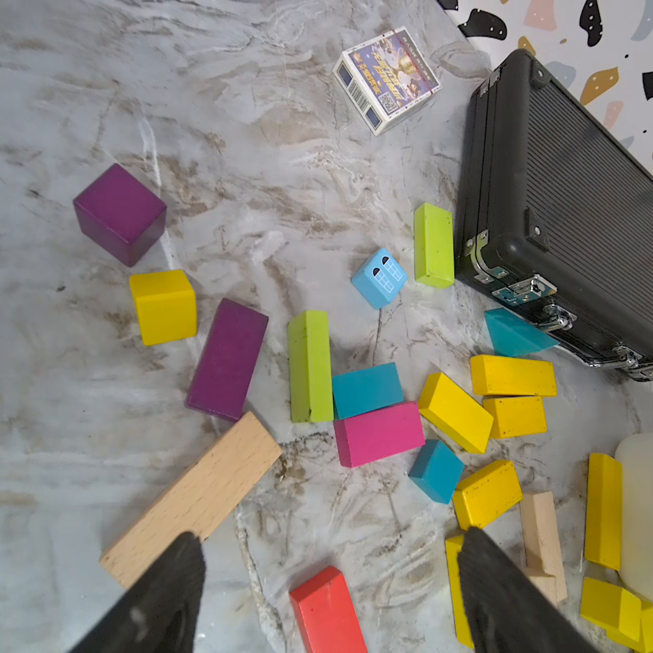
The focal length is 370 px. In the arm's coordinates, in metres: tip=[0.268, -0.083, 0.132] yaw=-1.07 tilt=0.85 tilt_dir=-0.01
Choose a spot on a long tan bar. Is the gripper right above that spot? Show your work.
Long tan bar: pixel (200, 497)
Going straight down, the gripper lands at: (229, 493)
Gap right in the picture ≈ -0.014 m
Gap up in the picture ≈ -0.001 m
Picture right, in the arm's axes = (cos(yaw), sin(yaw)) = (cos(-1.07), sin(-1.07)) = (0.480, -0.877)
Picture up, in the arm's axes = (-sin(yaw), cos(yaw)) = (0.877, 0.480)
Move = gap right × picture right + gap up × picture up = -0.014 × (0.480, -0.877) + (-0.001) × (0.877, 0.480) = (-0.008, 0.012) m
Target = tip + move = (0.268, -0.083) + (-0.008, 0.012) = (0.260, -0.071) m
Length of the move = √((-0.008)² + 0.012²) = 0.014 m
Lined up (within 0.02 m)? 0.014 < 0.02, so yes
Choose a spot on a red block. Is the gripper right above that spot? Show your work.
Red block: pixel (325, 611)
Going straight down, the gripper lands at: (229, 493)
Gap right in the picture ≈ 0.055 m
Gap up in the picture ≈ -0.060 m
Picture right, in the arm's axes = (cos(yaw), sin(yaw)) = (cos(-1.07), sin(-1.07)) = (0.480, -0.877)
Picture up, in the arm's axes = (-sin(yaw), cos(yaw)) = (0.877, 0.480)
Move = gap right × picture right + gap up × picture up = 0.055 × (0.480, -0.877) + (-0.060) × (0.877, 0.480) = (-0.026, -0.077) m
Target = tip + move = (0.268, -0.083) + (-0.026, -0.077) = (0.242, -0.160) m
Length of the move = √((-0.026)² + (-0.077)²) = 0.081 m
Lined up (within 0.02 m)? 0.081 ≥ 0.02, so no
